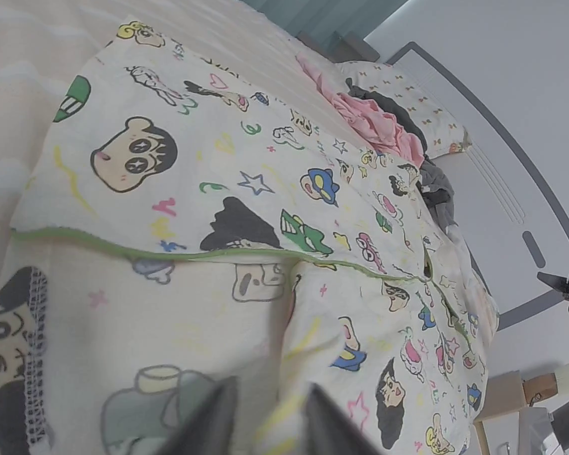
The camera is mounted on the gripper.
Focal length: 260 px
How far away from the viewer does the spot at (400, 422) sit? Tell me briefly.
Roughly 153 millimetres.
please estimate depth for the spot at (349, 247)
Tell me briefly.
Maybe 232 millimetres.
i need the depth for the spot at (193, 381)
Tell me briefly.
Roughly 88 millimetres.
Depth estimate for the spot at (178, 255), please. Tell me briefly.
104 millimetres or so.
